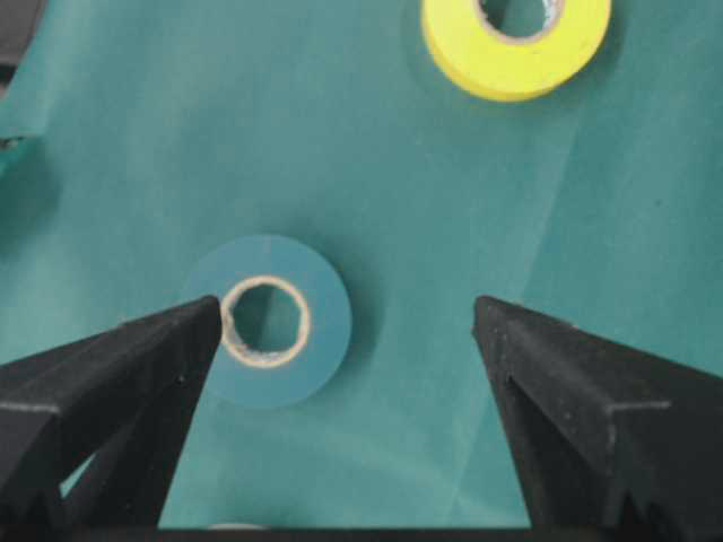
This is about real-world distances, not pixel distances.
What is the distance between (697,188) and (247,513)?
0.765ft

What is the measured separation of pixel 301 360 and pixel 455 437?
2.95 inches

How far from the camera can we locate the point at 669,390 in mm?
92

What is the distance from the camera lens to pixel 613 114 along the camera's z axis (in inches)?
11.83

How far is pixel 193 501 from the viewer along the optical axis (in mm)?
315

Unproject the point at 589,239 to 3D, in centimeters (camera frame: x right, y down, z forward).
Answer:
(9.6, -1.7, 30.4)

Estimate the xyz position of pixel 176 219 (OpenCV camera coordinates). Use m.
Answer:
(-0.075, -0.026, 0.304)

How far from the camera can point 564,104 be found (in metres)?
0.300

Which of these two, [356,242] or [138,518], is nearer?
[138,518]

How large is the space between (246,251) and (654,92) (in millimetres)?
179

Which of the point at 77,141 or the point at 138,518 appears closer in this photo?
the point at 138,518

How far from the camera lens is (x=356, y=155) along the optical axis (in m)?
0.302

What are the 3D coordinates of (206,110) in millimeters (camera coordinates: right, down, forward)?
(-62, -70, 301)

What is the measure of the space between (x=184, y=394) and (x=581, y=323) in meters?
0.214

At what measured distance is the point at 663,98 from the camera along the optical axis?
0.984ft

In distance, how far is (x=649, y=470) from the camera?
0.256 feet

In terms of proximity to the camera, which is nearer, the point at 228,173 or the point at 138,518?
the point at 138,518

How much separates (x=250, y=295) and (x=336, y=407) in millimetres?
59

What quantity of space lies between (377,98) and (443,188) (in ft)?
0.149

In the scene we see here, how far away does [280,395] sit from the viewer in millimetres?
295

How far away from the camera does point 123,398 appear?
10.5 cm
